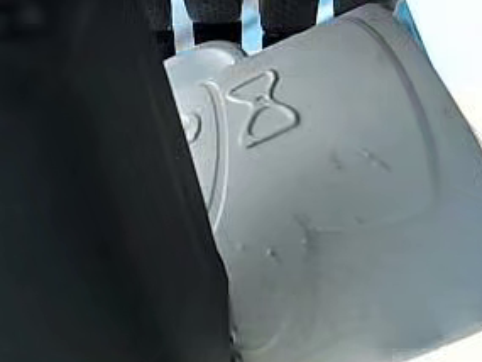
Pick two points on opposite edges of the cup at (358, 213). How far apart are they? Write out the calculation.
Actual size: about 6.8 cm
Endpoints: (307, 29), (400, 360)
Apparent size = sqrt((400 - 307)^2 + (360 - 29)^2) = 344 px
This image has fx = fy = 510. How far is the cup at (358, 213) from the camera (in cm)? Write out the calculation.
Depth = focal length * actual size / apparent size = 510 * 6.8 / 344 = 10.1 cm
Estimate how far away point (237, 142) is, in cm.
10.5
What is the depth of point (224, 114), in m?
0.109
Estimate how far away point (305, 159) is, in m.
0.101
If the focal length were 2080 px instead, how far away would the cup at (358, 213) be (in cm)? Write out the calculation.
Depth = focal length * actual size / apparent size = 2080 * 6.8 / 344 = 41.1 cm
